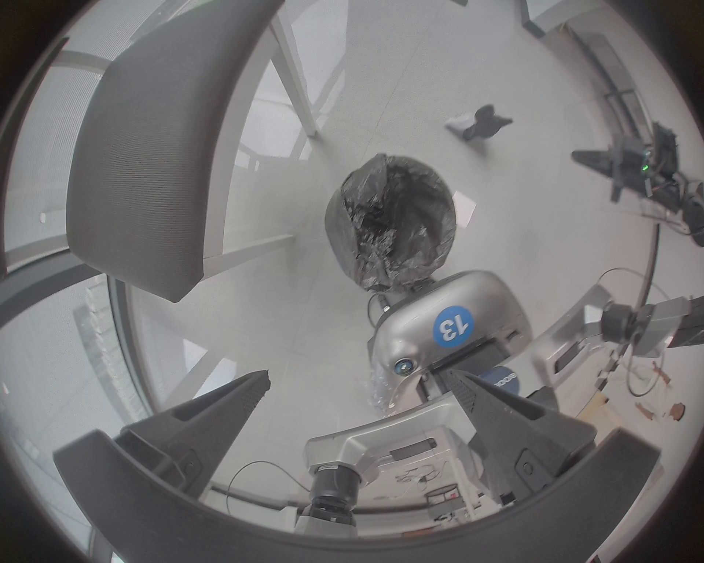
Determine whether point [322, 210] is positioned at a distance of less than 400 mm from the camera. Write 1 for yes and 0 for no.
0
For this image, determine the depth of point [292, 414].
The camera is 78.5 cm from point [292, 414].
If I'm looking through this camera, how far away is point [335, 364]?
69.5 cm from the camera.
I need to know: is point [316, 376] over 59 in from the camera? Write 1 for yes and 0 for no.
0
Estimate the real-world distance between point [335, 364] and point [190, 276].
Roughly 64.6 cm.
